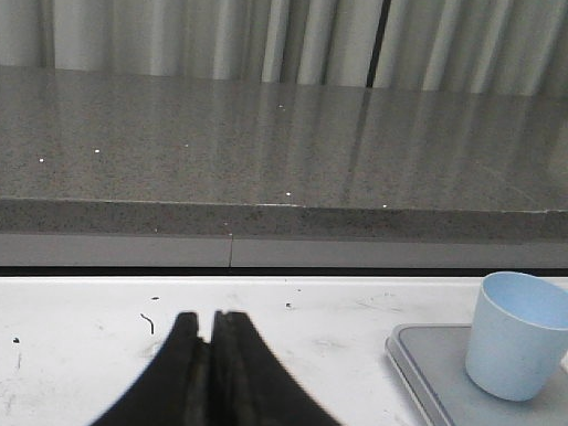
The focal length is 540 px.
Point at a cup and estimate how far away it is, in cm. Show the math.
Pixel: (517, 345)
Endpoints: (506, 399), (532, 276)
Size in the image = sqrt((532 - 506)^2 + (399 - 276)^2) = 126 px
True size: about 10.1 cm
Depth = focal length * true size / size in the image = 540 * 10.1 / 126 = 43.3 cm
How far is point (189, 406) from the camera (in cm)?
8.1
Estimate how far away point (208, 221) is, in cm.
59.8
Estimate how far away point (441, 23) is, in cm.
112.6
